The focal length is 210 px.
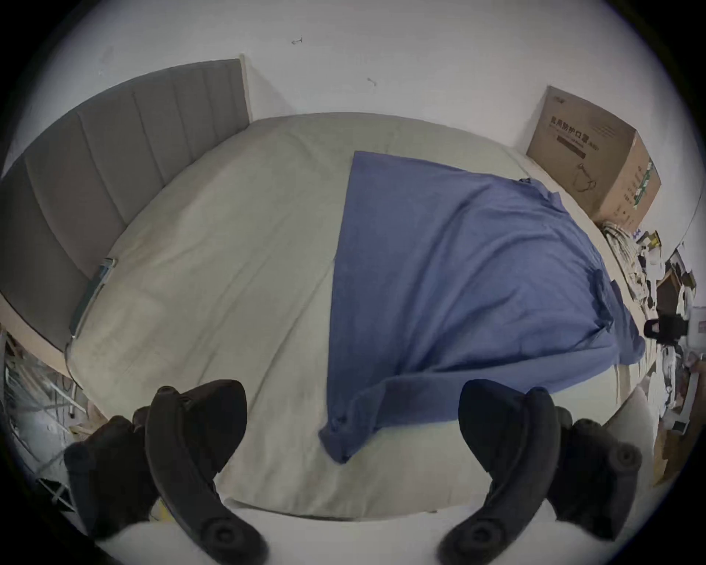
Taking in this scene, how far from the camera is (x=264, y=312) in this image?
0.602ft

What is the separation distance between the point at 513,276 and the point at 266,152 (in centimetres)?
56.2

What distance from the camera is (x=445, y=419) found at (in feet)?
0.411

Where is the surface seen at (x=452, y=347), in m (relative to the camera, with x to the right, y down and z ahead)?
(0.086, 0.056, 0.164)

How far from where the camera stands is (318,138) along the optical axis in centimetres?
47.2

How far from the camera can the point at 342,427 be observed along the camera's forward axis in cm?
12.4

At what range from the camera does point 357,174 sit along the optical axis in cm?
33.5

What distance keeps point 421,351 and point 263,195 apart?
0.313 metres

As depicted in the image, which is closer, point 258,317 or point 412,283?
point 258,317

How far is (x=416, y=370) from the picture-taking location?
0.509ft

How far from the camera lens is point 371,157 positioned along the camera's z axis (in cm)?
38.3

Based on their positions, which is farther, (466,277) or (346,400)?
(466,277)

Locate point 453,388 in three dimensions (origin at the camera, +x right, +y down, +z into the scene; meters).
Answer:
(0.073, 0.077, 0.129)

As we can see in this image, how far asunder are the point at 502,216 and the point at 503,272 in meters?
0.155

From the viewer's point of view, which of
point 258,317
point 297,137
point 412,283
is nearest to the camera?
point 258,317

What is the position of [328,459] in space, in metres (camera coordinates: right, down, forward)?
(-0.018, 0.126, 0.115)

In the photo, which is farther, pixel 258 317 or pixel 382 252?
pixel 382 252

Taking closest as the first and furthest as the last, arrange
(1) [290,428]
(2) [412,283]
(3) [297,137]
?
1. (1) [290,428]
2. (2) [412,283]
3. (3) [297,137]

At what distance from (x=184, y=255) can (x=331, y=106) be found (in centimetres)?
95.0

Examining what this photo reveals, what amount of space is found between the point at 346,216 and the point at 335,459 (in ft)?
0.862

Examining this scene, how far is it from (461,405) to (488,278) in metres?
0.182

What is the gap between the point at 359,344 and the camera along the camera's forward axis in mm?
168

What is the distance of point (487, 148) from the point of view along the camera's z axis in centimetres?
59.9
